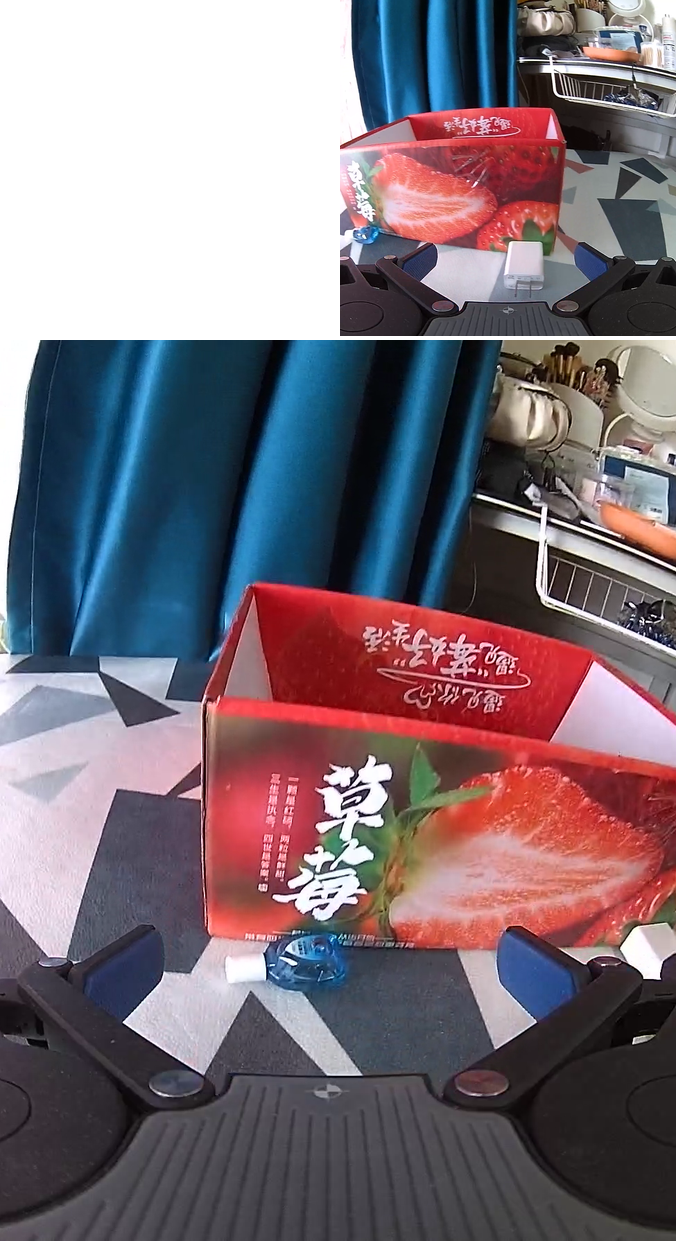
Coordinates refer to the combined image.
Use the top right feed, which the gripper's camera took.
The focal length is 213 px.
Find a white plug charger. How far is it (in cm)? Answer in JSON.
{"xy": [524, 265], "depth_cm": 18.7}
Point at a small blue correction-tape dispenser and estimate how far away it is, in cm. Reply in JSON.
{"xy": [365, 234], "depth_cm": 23.6}
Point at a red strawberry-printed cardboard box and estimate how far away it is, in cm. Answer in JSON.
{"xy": [447, 192], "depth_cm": 20.2}
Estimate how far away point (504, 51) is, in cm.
47.2
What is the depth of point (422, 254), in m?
0.106
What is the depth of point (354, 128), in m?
0.779
